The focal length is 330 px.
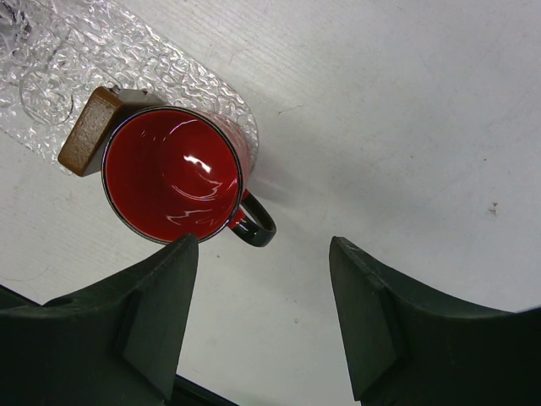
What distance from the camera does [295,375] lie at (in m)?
0.350

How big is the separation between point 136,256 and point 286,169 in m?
0.166

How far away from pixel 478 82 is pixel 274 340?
0.297 metres

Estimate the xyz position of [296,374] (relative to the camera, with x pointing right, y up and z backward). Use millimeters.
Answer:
(29, -182, -349)

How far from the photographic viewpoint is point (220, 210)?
0.817 feet

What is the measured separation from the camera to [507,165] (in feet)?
0.923

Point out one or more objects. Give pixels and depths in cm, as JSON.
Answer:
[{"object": "mug", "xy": [173, 178], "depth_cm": 28.3}]

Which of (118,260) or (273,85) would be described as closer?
(273,85)

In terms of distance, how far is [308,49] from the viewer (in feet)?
0.864

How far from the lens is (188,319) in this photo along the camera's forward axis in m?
0.336

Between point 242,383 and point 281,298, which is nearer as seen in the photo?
point 281,298

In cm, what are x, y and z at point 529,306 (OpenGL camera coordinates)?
(25.0, -10.0, -31.6)

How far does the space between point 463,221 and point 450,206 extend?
1.9 centimetres

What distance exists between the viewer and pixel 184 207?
0.268m

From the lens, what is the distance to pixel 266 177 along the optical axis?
0.959ft

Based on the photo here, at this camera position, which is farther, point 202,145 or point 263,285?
point 263,285

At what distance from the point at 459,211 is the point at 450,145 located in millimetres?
60

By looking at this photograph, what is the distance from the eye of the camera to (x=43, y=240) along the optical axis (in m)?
0.319
